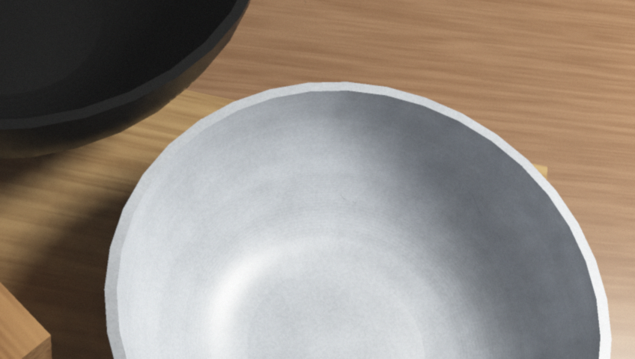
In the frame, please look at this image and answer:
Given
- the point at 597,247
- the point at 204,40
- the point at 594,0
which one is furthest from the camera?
the point at 594,0

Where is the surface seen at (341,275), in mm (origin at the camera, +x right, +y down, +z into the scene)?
(7, 29, 347)

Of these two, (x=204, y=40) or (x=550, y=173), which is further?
(x=550, y=173)

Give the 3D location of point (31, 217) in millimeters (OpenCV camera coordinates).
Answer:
(-85, 11, 342)

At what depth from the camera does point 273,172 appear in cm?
34.4

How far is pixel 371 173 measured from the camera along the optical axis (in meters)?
0.351

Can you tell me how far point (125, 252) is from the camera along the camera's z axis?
0.981 feet

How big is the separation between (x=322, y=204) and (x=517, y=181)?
59 mm

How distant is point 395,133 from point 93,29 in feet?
0.352

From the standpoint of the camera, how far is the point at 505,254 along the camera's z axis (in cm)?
34.2

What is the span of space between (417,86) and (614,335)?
105 mm

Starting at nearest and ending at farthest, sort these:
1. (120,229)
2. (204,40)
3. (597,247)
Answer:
(120,229)
(204,40)
(597,247)

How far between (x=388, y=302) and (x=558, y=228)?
0.056 meters

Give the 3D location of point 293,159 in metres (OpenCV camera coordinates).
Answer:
(-0.007, -0.006, 0.345)

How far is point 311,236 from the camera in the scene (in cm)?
35.1

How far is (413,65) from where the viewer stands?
0.397 m

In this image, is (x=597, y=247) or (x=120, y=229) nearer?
(x=120, y=229)

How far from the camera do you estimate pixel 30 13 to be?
1.227 feet

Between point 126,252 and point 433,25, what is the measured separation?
6.26 inches

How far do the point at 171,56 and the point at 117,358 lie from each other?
0.113m

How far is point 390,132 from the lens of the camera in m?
0.344

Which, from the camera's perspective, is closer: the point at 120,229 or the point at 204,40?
the point at 120,229

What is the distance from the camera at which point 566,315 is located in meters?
0.324
